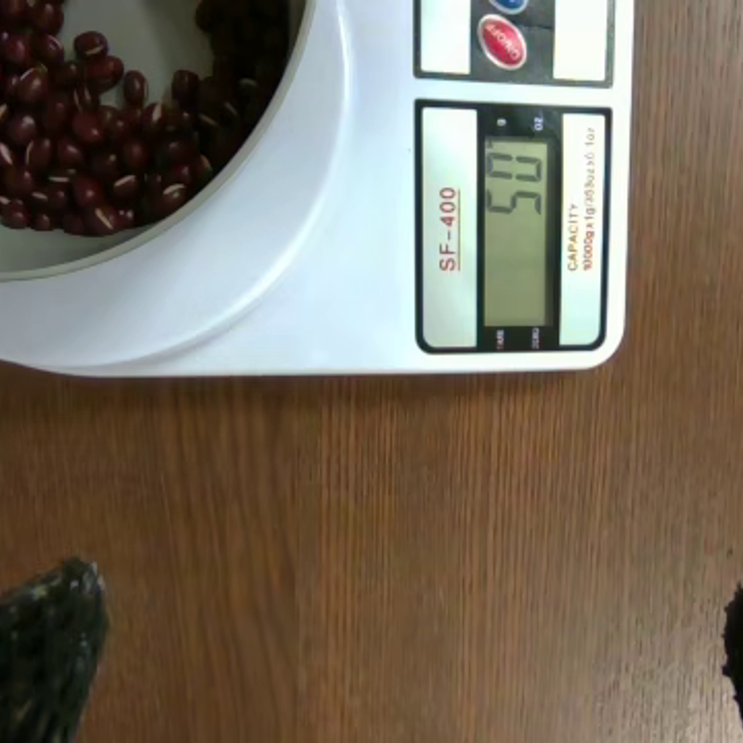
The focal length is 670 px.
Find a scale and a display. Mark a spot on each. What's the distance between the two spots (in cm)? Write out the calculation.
Scale: at (397, 244), depth ~ 18.3 cm
Display: at (517, 287), depth ~ 19.1 cm
Difference across the image ~ 3.5 cm
Depth difference = 19.1 - 18.3 = 0.8 cm
Distance = sqrt(difference across the image**2 + depth difference**2) = sqrt(3.5**2 + 0.8**2) = 3.6 cm
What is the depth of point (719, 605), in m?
0.227
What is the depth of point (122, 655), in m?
0.219
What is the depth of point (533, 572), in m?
0.222
